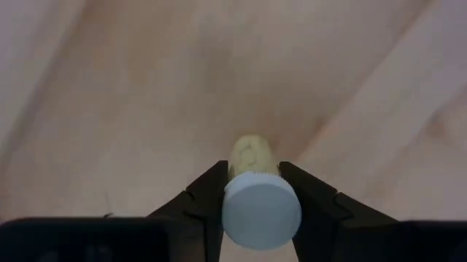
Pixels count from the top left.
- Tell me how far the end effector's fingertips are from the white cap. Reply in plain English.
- Around 30mm to the white cap.
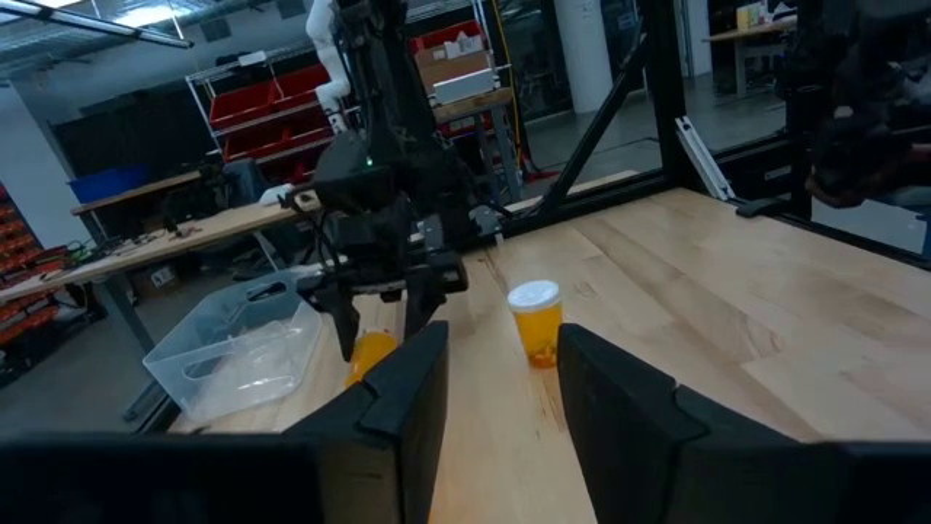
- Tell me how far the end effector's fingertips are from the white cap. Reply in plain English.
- Around 295mm to the white cap.
